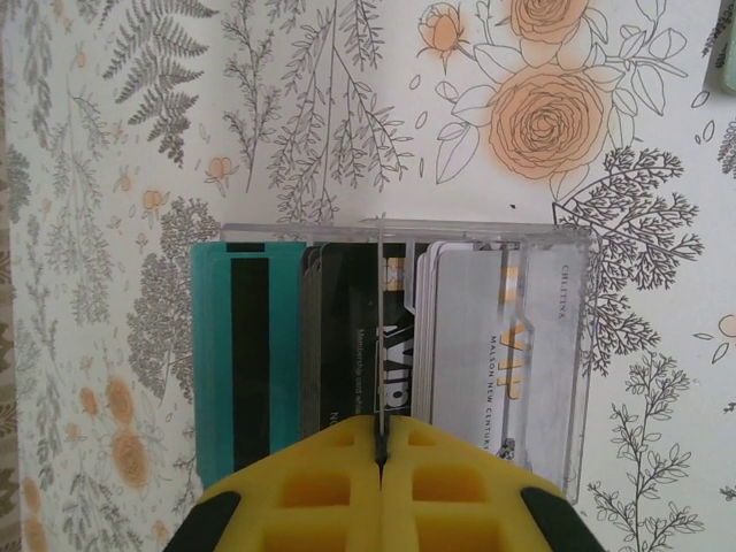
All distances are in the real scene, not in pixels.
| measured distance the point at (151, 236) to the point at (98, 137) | 8.0 centimetres |
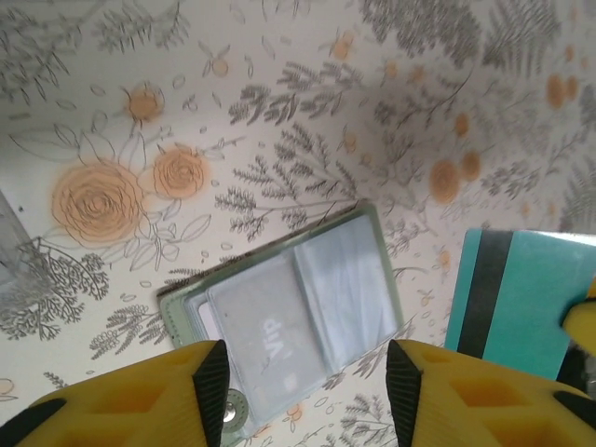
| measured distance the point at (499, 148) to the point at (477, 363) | 33.6 centimetres |
